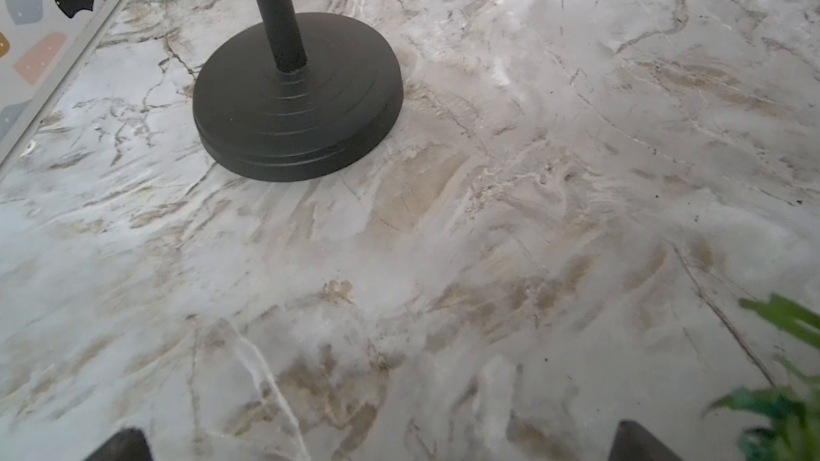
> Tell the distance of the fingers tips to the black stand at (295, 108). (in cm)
about 16.4 cm
